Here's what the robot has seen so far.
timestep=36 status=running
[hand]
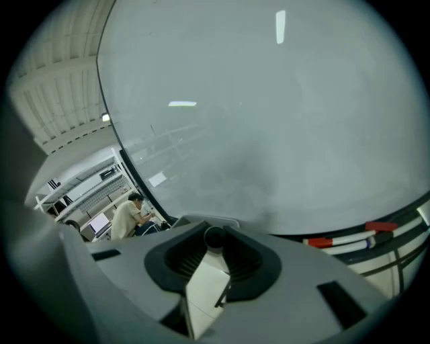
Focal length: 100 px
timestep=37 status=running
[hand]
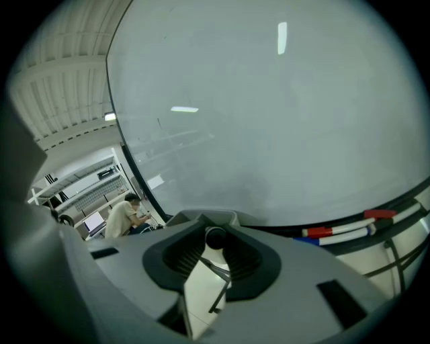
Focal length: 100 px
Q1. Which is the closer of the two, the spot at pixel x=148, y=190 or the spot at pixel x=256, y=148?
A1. The spot at pixel x=256, y=148.

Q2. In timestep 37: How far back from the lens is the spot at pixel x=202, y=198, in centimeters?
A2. 18.4 cm.

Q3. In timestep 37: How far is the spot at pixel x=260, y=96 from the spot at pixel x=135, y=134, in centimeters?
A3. 30.6 cm.

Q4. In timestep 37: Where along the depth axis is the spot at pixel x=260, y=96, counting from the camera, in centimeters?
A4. 7.6 cm.

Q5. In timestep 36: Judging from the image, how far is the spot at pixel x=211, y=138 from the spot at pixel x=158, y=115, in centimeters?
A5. 9.2 cm.

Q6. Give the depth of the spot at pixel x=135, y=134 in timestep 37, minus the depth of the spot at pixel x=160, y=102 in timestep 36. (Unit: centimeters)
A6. 12.0 cm.

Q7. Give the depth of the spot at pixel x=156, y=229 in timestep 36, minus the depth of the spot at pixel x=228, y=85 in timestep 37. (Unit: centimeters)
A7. 104.6 cm.

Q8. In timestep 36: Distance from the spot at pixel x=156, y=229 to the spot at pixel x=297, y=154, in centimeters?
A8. 156.2 cm.

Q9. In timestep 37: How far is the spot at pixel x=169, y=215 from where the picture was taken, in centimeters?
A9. 34.5 cm.

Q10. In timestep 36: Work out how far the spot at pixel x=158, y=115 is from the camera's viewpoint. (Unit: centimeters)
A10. 12.4 cm.

